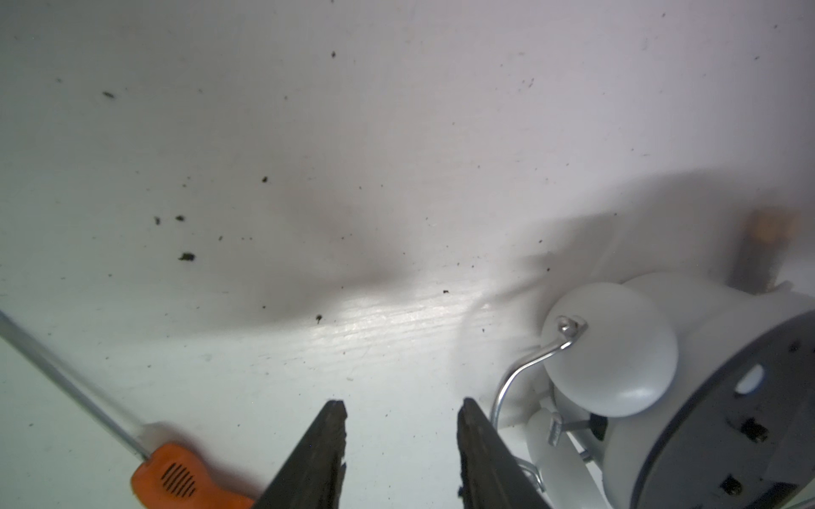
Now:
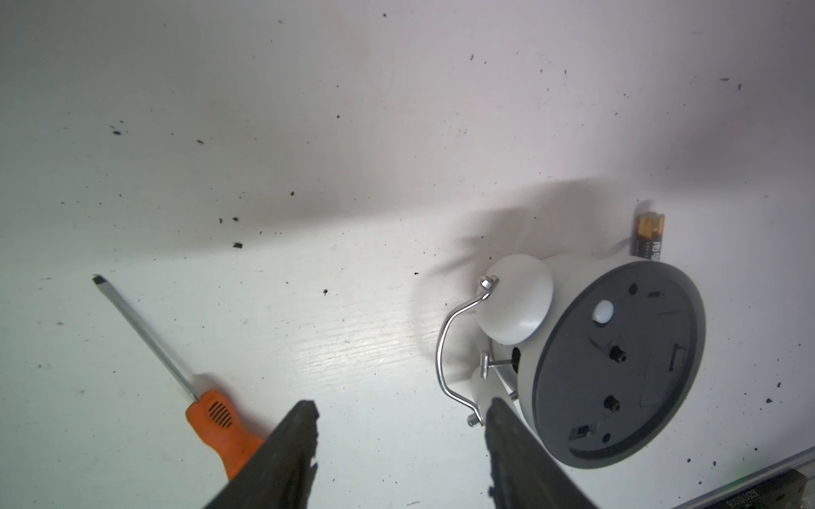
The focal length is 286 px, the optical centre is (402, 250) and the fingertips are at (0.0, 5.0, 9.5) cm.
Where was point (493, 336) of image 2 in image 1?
[576, 401]
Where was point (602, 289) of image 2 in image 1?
[757, 354]
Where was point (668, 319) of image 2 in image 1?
out of view
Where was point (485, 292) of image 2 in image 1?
[565, 340]
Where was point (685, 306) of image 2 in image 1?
out of view
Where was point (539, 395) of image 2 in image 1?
[645, 493]
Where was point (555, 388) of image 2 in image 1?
[667, 483]
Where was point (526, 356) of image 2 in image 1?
[626, 436]
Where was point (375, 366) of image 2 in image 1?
[387, 407]
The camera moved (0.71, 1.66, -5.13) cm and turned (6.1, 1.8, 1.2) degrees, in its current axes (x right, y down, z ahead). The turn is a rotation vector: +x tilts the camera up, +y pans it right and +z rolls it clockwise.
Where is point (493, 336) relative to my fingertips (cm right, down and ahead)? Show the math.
Match in image 1: (576, 401)
Lens distortion: small
With the camera's turn undone = (576, 401) rotated by (-6.1, -1.8, -1.2) degrees = (578, 435)
Disparity in y = 435 - 336 = 99 px
Pixels from centre = 435 - 250 = 185 px
Depth = (focal length * move down - pixels from centre * move ahead) / disparity = (286 * 1.66 - 185 * (-5.13)) / 99 = (474.76 - (-949.05)) / 99 = 1423.81 / 99 = 14.4 cm
Right of the camera ~ 4.5 cm
Down from the camera ~ 4.0 cm
Offset = (right, down, depth) - fingertips = (4.5, 4.0, 14.4) - (0.0, 5.0, 9.5) = (4.5, -1.0, 4.9) cm
Between the fingers? no
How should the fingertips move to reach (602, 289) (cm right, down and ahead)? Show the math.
Match in image 1: (757, 354)
Lens distortion: small
With the camera's turn undone = (757, 354) rotated by (-6.1, -1.8, -1.2) degrees = (752, 378)
Disparity in x = 752 - 602 = 150 px
Pixels from centre = 752 - 402 = 350 px
Depth = (focal length * move right - pixels from centre * move ahead) / disparity = (286 * 0.71 - 350 * (-5.13)) / 150 = (203.06 - (-1795.5)) / 150 = 1998.56 / 150 = 13.3 cm
Right of the camera = (x - centre x) * depth / focal length = (602 - 402) * 13.3 / 286 = 9.3 cm
Down from the camera = (y - centre y) * depth / focal length = (289 - 250) * 13.3 / 286 = 1.8 cm
Offset = (right, down, depth) - fingertips = (9.3, 1.8, 13.3) - (0.0, 5.0, 9.5) = (9.3, -3.2, 3.8) cm
Between the fingers? no
